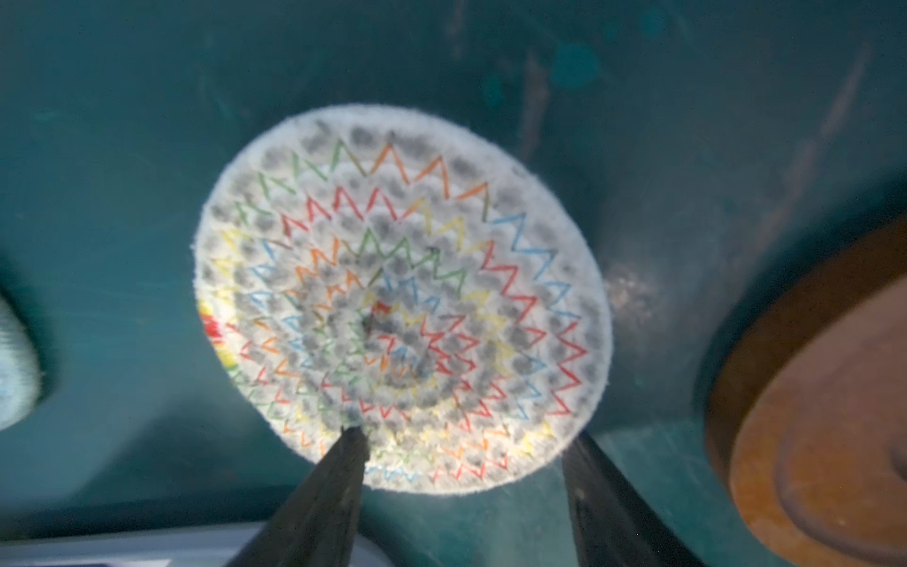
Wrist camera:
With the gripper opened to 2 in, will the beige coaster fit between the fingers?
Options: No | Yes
No
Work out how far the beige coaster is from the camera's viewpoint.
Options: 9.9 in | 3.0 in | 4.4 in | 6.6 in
3.0 in
